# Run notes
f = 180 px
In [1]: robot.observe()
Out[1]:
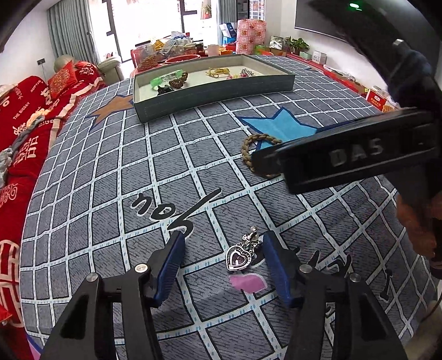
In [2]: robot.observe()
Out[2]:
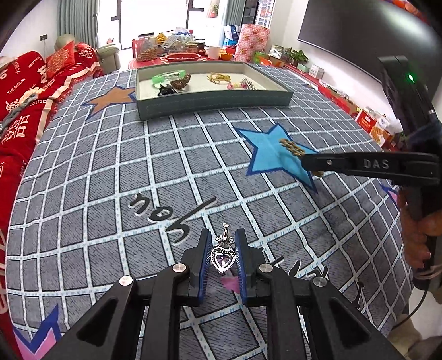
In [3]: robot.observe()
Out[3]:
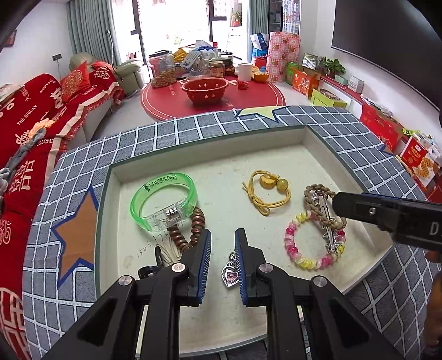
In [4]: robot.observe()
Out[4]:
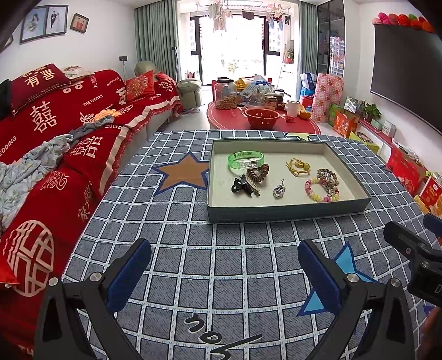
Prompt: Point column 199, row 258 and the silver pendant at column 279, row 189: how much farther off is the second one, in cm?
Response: It's 8.4 cm deeper.

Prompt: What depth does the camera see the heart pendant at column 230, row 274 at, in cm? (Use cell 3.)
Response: It's roughly 13.2 cm from the lens.

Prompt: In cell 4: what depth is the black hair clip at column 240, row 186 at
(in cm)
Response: It's about 29.1 cm away.

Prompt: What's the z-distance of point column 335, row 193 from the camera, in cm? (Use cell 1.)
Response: That's 14.5 cm.

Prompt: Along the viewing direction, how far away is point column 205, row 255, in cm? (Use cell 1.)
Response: Looks like 11.7 cm.

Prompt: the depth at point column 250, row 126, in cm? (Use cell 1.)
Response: 21.3 cm.

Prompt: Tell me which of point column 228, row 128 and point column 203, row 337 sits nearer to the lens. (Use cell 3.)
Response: Point column 203, row 337 is nearer the lens.

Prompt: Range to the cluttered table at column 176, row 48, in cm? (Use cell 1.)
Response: Roughly 96.6 cm.

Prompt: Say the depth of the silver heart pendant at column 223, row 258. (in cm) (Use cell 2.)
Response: It's 11.5 cm away.

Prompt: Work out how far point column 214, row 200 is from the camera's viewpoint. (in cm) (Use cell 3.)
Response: Depth: 19.1 cm.

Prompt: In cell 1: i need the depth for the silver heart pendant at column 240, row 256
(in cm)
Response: Approximately 11.3 cm.

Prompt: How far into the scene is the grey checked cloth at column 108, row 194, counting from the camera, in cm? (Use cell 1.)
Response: I'd say 15.6 cm.

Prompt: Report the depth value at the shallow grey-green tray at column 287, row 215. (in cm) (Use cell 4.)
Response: Roughly 24.0 cm.

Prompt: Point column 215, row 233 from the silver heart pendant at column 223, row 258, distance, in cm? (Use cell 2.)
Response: That's roughly 3.0 cm.

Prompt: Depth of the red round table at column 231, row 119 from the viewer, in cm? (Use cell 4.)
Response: Estimated at 98.3 cm.

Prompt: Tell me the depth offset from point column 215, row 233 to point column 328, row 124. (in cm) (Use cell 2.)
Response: Just about 16.9 cm.

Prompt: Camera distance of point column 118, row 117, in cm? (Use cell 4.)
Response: The depth is 113.4 cm.

